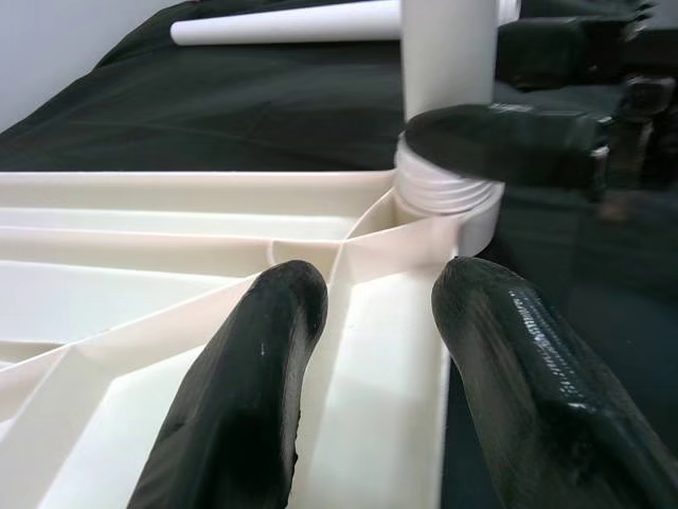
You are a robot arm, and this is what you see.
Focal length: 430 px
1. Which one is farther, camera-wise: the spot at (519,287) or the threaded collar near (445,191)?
The threaded collar near (445,191)
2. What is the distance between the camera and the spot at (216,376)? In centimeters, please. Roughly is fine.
Roughly 6 centimeters
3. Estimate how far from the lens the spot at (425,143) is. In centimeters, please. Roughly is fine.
Roughly 19 centimeters
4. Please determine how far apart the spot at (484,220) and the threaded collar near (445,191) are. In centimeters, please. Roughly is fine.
Roughly 3 centimeters
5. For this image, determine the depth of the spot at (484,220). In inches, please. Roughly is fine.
Roughly 8 inches
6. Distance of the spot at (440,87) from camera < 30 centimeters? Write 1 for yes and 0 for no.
1
